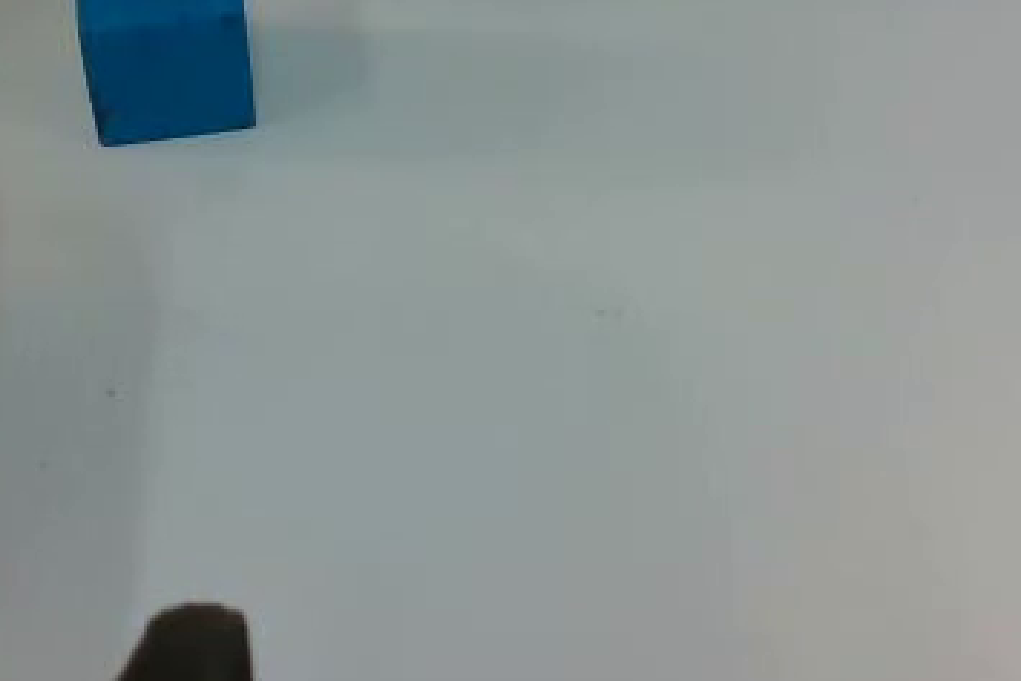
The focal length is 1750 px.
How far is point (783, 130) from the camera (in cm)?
53.0
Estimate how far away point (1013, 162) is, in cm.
51.8
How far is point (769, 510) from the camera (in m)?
0.444
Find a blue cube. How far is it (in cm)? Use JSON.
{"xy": [165, 38], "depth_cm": 50.4}
